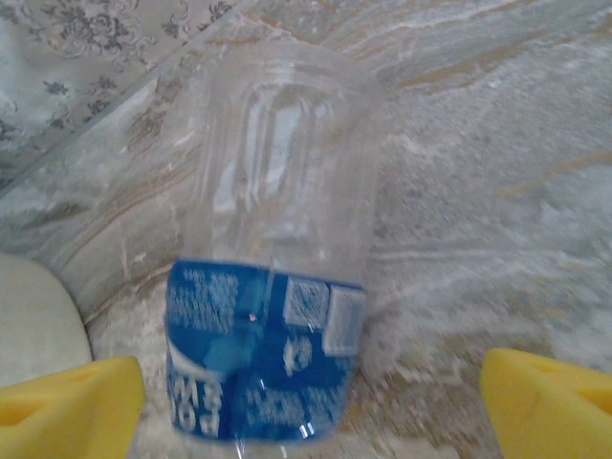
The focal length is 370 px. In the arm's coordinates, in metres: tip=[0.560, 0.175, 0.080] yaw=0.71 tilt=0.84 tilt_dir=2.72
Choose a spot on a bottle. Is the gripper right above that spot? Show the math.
Bottle: pixel (266, 296)
Where the gripper would land: (331, 368)
Gap right in the picture ~ -0.011 m
Gap up in the picture ~ 0.019 m
Picture right, in the arm's axes = (cos(yaw), sin(yaw)) = (cos(0.71), sin(0.71)) = (0.758, 0.652)
Picture up, in the arm's axes = (-sin(yaw), cos(yaw)) = (-0.652, 0.758)
Move = gap right * picture right + gap up * picture up = -0.011 * (0.758, 0.652) + 0.019 * (-0.652, 0.758) = (-0.021, 0.007) m
Target = tip + move = (0.560, 0.175) + (-0.021, 0.007) = (0.539, 0.182) m
Length of the move = sqrt((-0.021)**2 + 0.007**2) = 0.022 m
Lined up (within 0.02 m)? 0.022 >= 0.02, so no
